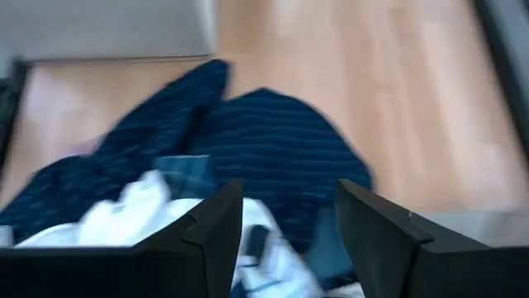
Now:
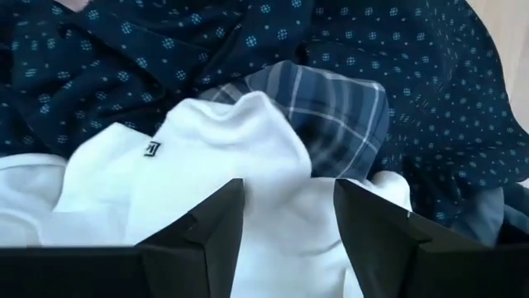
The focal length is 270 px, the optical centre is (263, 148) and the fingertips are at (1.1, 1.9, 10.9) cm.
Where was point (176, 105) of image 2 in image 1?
[127, 185]
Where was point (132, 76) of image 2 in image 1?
[109, 178]
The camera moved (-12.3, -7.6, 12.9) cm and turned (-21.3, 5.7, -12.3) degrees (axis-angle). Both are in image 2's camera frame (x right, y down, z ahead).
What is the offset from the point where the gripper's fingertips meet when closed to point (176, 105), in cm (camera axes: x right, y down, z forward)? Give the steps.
Same point in image 1: (127, 185)
Lens distortion: small
With the camera's turn undone = (127, 185) rotated by (21.3, -5.7, 12.3) degrees = (91, 46)
Disparity in x = 91 - 176 = -85 px
Pixels from centre = 91 - 263 = -172 px
Depth = (focal length × move right - pixels from centre × move ahead) / disparity = (270 × (-12.3) - (-172) × 12.9) / (-85) = (-3321 - (-2218.8)) / (-85) = -1102.2 / (-85) = 13.0 cm
Right of the camera = (x - centre x) × depth / focal length = (176 - 263) × 13.0 / 270 = -4.2 cm
Down from the camera = (y - centre y) × depth / focal length = (105 - 148) × 13.0 / 270 = -2.1 cm
Offset = (right, down, depth) - fingertips = (-4.2, -2.1, 13.0) - (1.1, 1.9, 10.9) = (-5.3, -4.0, 2.1) cm
Would closing now pinch that exact spot? no
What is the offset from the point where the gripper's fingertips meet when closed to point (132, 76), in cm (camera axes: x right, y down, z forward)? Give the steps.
Same point in image 1: (109, 178)
Lens distortion: small
With the camera's turn undone = (109, 178) rotated by (21.3, -5.7, 12.3) degrees = (70, 33)
Disparity in x = 70 - 132 = -62 px
Pixels from centre = 70 - 263 = -193 px
Depth = (focal length × move right - pixels from centre × move ahead) / disparity = (270 × (-12.3) - (-193) × 12.9) / (-62) = (-3321 - (-2489.7)) / (-62) = -831.3 / (-62) = 13.4 cm
Right of the camera = (x - centre x) × depth / focal length = (132 - 263) × 13.4 / 270 = -6.5 cm
Down from the camera = (y - centre y) × depth / focal length = (76 - 148) × 13.4 / 270 = -3.6 cm
Offset = (right, down, depth) - fingertips = (-6.5, -3.6, 13.4) - (1.1, 1.9, 10.9) = (-7.6, -5.5, 2.5) cm
Would closing now pinch that exact spot? no
